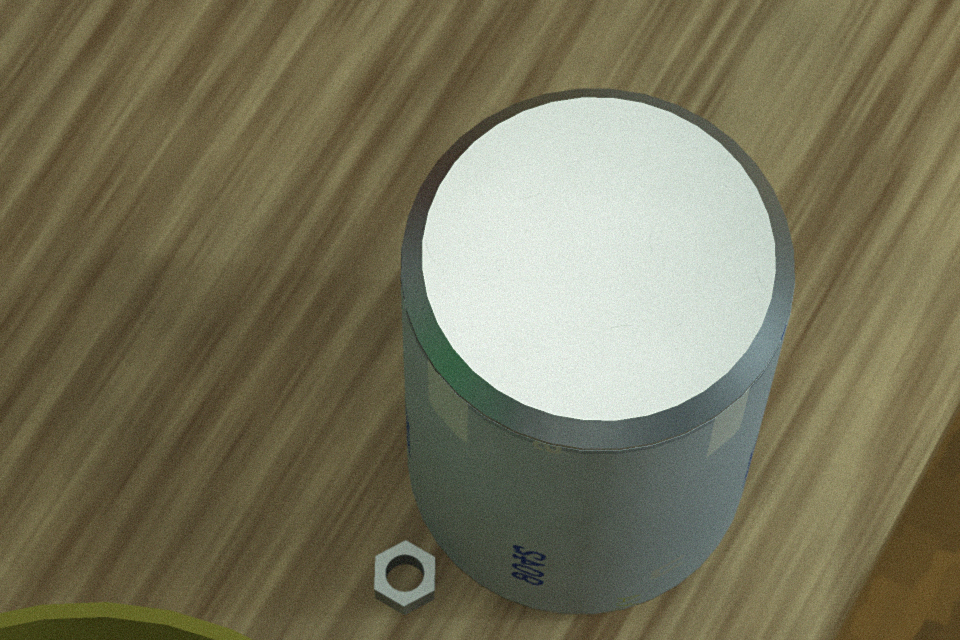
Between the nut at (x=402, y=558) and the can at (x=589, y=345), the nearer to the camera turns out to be the can.
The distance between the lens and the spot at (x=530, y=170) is 22in.
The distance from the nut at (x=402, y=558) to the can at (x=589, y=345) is 4in.
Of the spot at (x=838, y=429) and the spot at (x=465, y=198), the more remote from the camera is the spot at (x=838, y=429).
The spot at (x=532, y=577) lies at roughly 25in from the camera.
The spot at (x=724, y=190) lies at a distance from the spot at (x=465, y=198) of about 2in.
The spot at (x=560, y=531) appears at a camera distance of 23in.
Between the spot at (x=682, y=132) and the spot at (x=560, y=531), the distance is 3in.
